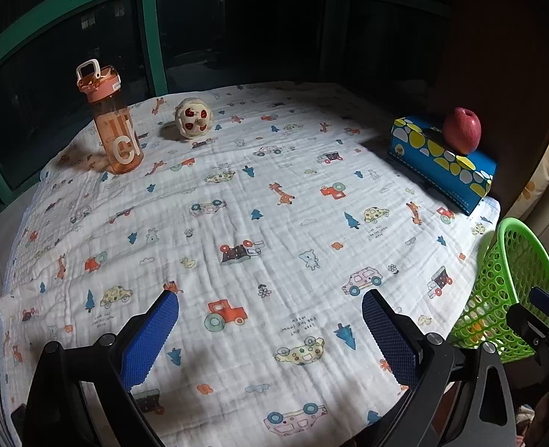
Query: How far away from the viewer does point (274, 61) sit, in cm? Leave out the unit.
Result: 62.8
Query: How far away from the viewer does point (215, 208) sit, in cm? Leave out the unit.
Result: 32.0
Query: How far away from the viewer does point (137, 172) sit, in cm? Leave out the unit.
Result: 37.8
